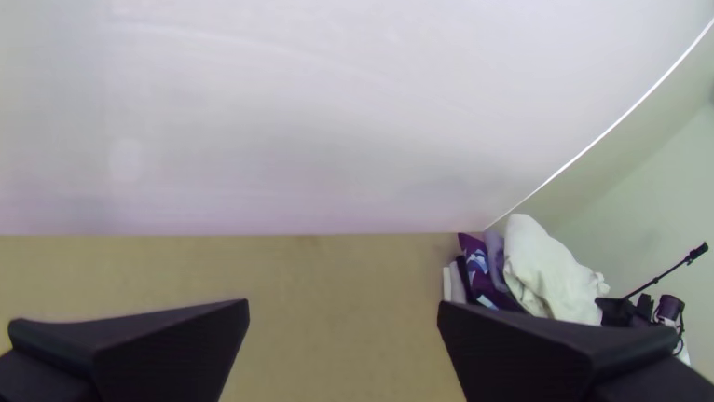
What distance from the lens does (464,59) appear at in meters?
0.477

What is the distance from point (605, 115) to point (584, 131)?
0.311 ft

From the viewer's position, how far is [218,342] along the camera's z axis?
7.9cm

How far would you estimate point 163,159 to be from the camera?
439 mm

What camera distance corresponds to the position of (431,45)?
0.437 meters

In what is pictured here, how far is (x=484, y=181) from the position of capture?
869mm

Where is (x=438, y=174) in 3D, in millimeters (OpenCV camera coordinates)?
(197, -65, 759)

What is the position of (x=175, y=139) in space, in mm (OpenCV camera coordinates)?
(-267, -97, 419)

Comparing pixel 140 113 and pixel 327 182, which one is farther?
pixel 327 182

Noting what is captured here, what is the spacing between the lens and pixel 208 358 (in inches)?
2.85

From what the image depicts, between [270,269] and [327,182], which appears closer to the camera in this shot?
[270,269]

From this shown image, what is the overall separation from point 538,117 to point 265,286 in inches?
27.86

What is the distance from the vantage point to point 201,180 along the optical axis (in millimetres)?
512

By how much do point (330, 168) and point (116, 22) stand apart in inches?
17.60

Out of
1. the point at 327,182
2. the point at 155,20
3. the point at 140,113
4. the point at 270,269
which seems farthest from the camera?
the point at 327,182

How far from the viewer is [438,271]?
0.655 metres

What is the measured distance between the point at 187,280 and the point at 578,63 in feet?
2.790

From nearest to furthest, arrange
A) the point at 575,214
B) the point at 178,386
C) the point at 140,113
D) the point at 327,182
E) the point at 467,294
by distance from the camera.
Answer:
the point at 178,386, the point at 140,113, the point at 467,294, the point at 327,182, the point at 575,214

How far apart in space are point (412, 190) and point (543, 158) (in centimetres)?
46.9

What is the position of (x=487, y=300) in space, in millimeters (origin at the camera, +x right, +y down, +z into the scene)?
(233, 173, 519)

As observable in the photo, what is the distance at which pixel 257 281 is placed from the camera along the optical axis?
1.434 feet

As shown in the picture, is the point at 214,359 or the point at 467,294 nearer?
the point at 214,359

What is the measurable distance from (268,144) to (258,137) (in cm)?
2.4
